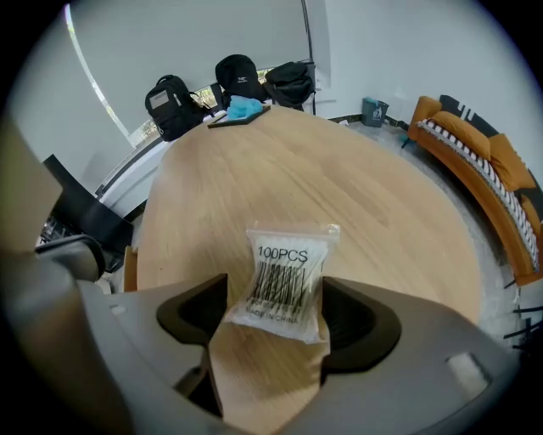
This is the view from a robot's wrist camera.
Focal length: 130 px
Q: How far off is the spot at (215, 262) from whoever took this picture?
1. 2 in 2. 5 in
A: 2. 5 in
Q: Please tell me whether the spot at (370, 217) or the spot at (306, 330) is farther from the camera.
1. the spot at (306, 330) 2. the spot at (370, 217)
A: 2. the spot at (370, 217)
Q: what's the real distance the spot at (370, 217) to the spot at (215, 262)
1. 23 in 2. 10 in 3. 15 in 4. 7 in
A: 4. 7 in
